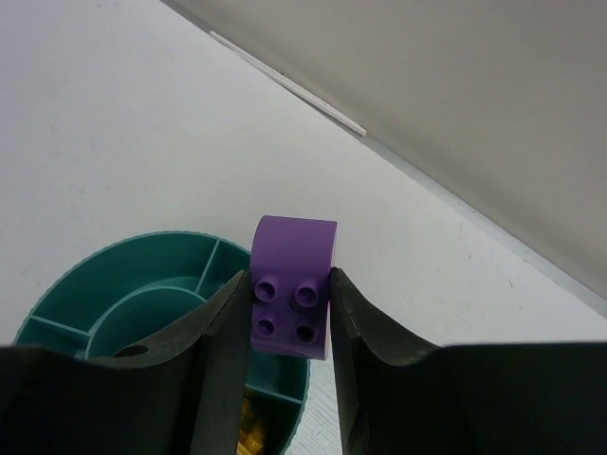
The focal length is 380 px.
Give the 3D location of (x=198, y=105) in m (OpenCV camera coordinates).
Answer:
(-0.113, -0.132, 0.396)

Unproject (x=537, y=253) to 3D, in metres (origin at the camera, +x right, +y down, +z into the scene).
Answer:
(0.239, 0.024, 0.383)

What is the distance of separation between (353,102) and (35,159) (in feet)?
1.059

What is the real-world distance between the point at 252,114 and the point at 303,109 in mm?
57

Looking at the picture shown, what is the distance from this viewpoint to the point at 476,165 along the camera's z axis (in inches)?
14.89

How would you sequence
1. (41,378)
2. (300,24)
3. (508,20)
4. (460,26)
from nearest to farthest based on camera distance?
(41,378) < (508,20) < (460,26) < (300,24)

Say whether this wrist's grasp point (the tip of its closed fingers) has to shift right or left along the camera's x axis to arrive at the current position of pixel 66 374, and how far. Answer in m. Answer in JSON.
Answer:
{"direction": "left", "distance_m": 0.020}

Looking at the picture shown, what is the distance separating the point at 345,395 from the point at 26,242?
1.031 feet

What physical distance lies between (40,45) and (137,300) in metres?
0.381

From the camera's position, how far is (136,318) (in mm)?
193

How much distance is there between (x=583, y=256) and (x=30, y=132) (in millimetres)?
548

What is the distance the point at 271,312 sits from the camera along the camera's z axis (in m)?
0.149

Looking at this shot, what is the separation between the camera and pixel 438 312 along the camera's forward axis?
1.075ft

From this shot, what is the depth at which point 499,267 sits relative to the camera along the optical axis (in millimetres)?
360

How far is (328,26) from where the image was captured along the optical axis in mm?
374

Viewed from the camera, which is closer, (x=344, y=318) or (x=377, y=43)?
(x=344, y=318)

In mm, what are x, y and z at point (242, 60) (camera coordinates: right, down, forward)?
(-75, -201, 441)

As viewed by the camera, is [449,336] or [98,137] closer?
[449,336]

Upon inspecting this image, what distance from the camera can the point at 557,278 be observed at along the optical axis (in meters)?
0.371

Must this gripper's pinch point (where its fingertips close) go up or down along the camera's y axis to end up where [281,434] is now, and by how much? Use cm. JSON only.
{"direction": "down", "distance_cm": 8.6}

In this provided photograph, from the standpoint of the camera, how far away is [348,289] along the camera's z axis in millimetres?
118

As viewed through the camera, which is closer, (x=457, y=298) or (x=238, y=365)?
(x=238, y=365)

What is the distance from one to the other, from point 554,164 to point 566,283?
126mm

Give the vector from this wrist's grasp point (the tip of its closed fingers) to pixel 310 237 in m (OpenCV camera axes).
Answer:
(0.007, -0.016, 0.003)

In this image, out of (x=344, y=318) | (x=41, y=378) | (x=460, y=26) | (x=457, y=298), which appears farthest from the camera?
(x=457, y=298)

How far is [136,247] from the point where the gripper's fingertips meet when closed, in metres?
0.125

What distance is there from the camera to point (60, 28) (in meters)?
0.420
